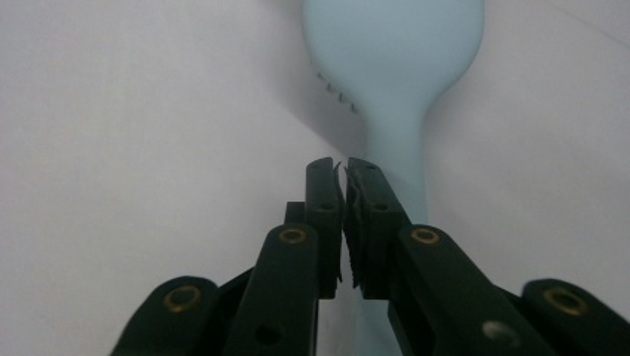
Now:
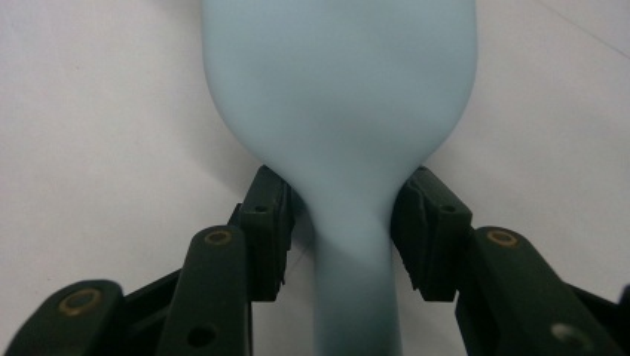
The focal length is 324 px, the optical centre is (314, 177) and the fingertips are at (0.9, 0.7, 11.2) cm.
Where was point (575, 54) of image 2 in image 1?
[573, 35]
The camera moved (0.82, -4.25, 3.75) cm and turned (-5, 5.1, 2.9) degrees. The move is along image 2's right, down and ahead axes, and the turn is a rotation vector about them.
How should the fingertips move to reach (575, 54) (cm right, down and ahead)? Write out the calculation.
Same point in image 1: (573, 35)
Lens distortion: small
With the camera's turn undone = (573, 35) rotated by (5, -5.1, -2.9) degrees = (531, -2)
Shift in y = -2 - 54 = -56 px
Pixels from centre = -2 - 177 = -179 px
Depth = (focal length · move down - pixels from centre · move ahead) / shift = (324 · (-4.25) - (-179) · 3.75) / (-56) = (-1377 - (-671.25)) / (-56) = -705.75 / (-56) = 12.6 cm
Right of the camera = (x - centre x) · depth / focal length = (575 - 314) · 12.6 / 324 = 10.2 cm
Down from the camera = (y - centre y) · depth / focal length = (54 - 177) · 12.6 / 324 = -4.8 cm
From the fingertips = (right, down, depth) - fingertips = (10.2, -4.8, 12.6) - (0.9, 0.7, 11.2) = (9.3, -5.5, 1.4) cm
Between the fingers? no
